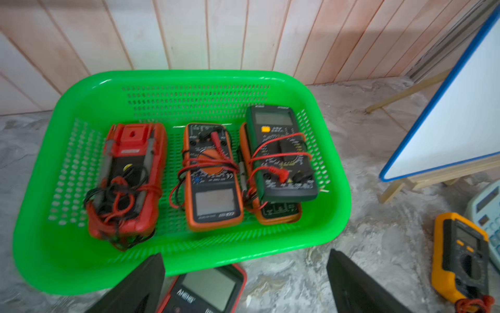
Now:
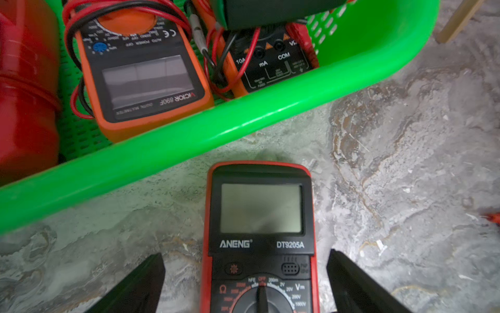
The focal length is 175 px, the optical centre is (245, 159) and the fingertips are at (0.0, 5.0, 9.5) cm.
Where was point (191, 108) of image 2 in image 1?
[232, 221]
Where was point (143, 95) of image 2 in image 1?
[212, 209]
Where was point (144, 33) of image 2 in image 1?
[217, 174]
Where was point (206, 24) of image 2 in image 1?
[247, 171]
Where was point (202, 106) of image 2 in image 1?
[238, 220]
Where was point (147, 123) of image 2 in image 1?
[211, 226]
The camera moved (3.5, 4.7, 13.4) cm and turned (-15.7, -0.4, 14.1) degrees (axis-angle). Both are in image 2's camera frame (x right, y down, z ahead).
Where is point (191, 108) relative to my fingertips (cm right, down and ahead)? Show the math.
Same point in image 1: (232, 221)
Lens distortion: small, but non-square pixels can throw off triangulation
Depth ≈ 11.8 cm
Right of the camera ≈ -3.7 cm
Down from the camera ≈ -3.3 cm
Offset = (right, down, depth) − fingertips = (-3.7, -3.3, 11.8) − (0.0, 5.0, 9.5) = (-3.7, -8.3, 2.3) cm
Between the fingers? no
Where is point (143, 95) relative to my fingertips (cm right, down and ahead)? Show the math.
Same point in image 1: (212, 209)
Lens distortion: small
Without the rotation = (212, 209) rotated by (15.7, 0.4, -14.1) degrees = (222, 166)
Shift in x = 222 − 143 = 79 px
Pixels from centre = 222 − 245 = -23 px
Depth = (focal length × move right − pixels from centre × move ahead) ÷ shift = (175 × 3.5 − (-23) × 13.4) ÷ 79 = (612.5 − (-308.2)) ÷ 79 = 920.7 ÷ 79 = 11.7 cm
Right of the camera ≈ -6.8 cm
Down from the camera ≈ -4.0 cm
Offset = (right, down, depth) − fingertips = (-6.8, -4.0, 11.7) − (0.0, 5.0, 9.5) = (-6.8, -9.0, 2.2) cm
Between the fingers? no
